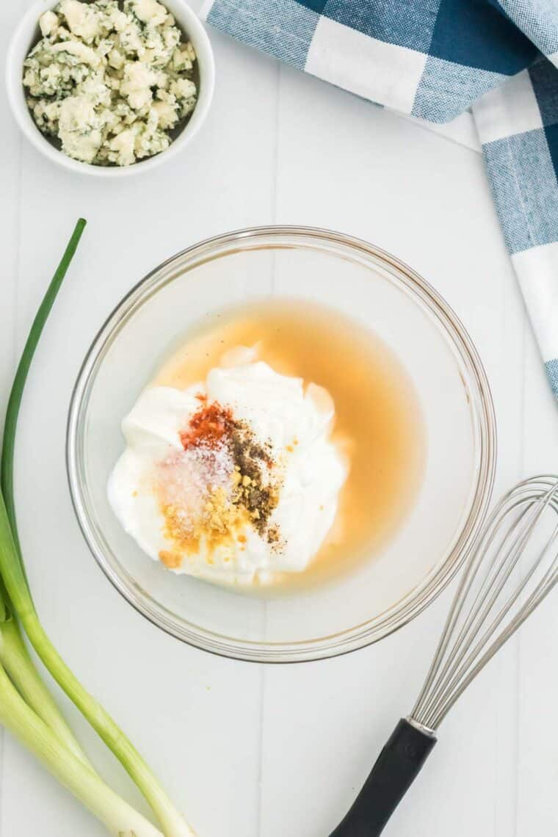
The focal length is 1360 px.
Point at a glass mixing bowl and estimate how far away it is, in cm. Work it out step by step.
Position in the image: (435, 390)
Edge pixels: (247, 229), (338, 651)
Span in the image = √((338 − 247)² + (651 − 229)²) = 432 px
Real span ≈ 20.4 cm
Depth = focal length × real span ÷ span in the image = 1360 × 20.4 ÷ 432 = 64.2 cm
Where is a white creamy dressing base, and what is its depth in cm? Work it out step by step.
Position in the image: (270, 425)
Edge pixels: (114, 467), (347, 468)
Span in the image = √((347 − 114)² + (468 − 467)²) = 233 px
Real span ≈ 10.6 cm
Depth = focal length × real span ÷ span in the image = 1360 × 10.6 ÷ 233 = 61.9 cm
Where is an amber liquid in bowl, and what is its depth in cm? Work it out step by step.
Position in the image: (357, 413)
Edge pixels: (257, 303), (400, 521)
Span in the image = √((400 − 257)² + (521 − 303)²) = 261 px
Real span ≈ 12.5 cm
Depth = focal length × real span ÷ span in the image = 1360 × 12.5 ÷ 261 = 65.1 cm
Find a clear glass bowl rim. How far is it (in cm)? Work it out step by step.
Position in the image: (478, 412)
Edge pixels: (247, 227), (330, 656)
Span in the image = √((330 − 247)² + (656 − 227)²) = 437 px
Real span ≈ 20.2 cm
Depth = focal length × real span ÷ span in the image = 1360 × 20.2 ÷ 437 = 62.9 cm
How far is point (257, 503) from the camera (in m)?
0.605
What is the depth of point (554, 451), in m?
0.661
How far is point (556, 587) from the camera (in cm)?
66.0
